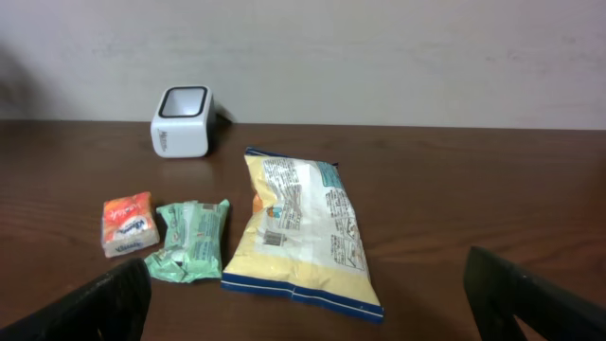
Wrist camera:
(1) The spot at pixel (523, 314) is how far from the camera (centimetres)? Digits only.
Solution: 7.0
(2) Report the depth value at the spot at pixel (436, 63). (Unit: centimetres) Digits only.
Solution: 53.6
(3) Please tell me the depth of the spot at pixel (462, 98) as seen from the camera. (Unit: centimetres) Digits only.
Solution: 56.3
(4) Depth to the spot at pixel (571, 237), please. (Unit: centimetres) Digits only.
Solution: 33.3
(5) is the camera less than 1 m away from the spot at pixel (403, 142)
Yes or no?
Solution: Yes
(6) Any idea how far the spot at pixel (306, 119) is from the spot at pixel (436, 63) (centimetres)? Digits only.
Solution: 25.6
